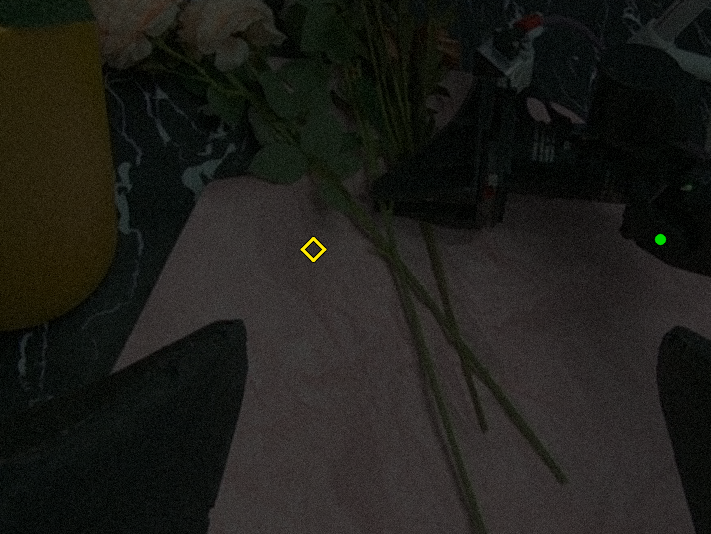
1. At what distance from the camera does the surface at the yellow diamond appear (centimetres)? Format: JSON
{"answer_cm": 51.5}
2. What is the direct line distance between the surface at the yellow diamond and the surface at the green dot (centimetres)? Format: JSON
{"answer_cm": 24.7}
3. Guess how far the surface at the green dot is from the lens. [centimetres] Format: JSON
{"answer_cm": 46.4}
